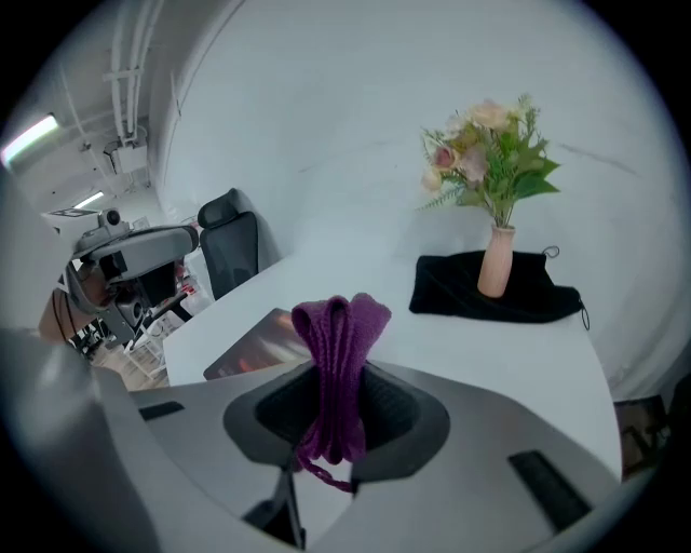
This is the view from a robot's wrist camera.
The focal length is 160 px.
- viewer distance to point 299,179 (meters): 0.52
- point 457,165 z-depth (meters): 0.16
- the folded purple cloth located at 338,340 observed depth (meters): 0.09
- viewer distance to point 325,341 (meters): 0.09
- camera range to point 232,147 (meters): 0.59
